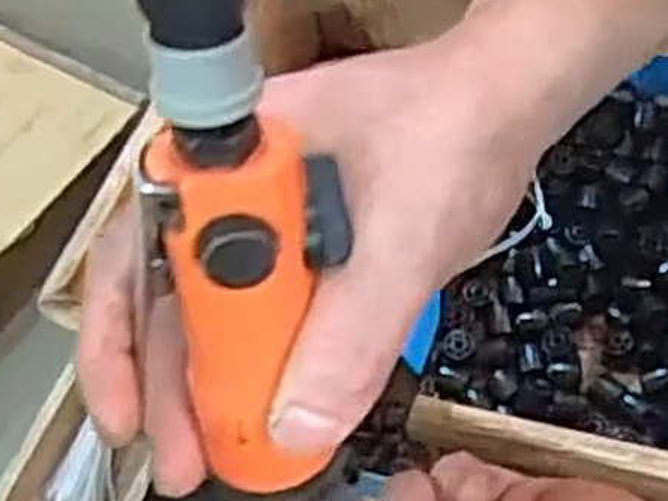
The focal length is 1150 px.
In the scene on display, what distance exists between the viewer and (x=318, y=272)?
0.320 metres

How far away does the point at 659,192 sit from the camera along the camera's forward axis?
0.786 meters

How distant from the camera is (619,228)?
2.568 feet

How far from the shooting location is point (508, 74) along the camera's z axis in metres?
0.330

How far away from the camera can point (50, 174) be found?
1763mm

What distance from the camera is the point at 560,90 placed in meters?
0.336

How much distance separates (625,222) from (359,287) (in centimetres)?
51.0

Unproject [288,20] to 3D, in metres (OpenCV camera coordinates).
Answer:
(-0.032, -0.171, 0.861)

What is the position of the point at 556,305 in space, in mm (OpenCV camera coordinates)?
(152, 38, 781)

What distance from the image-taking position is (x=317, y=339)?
31.4 cm

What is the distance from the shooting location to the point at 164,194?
0.290 meters

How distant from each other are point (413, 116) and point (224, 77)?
0.070m

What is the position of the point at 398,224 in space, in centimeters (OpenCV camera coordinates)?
(1.8, -0.7, 31.3)

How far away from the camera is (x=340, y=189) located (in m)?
0.324

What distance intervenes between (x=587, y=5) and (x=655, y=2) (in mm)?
31

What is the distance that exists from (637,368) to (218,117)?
52.8 cm
